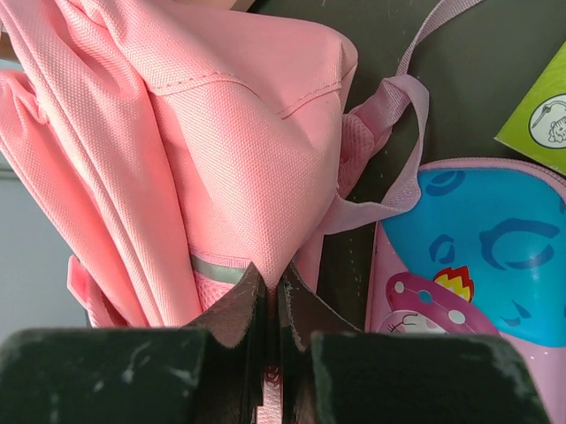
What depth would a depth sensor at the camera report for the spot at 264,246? Around 0.117 m.
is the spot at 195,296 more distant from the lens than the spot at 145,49 Yep.
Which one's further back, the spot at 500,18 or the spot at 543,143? The spot at 500,18, I'd say.
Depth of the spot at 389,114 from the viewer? The camera is 0.213 m from the spot at 389,114.
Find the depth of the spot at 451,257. Its depth is about 0.157 m.
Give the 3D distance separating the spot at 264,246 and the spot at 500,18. Just about 0.180 m.
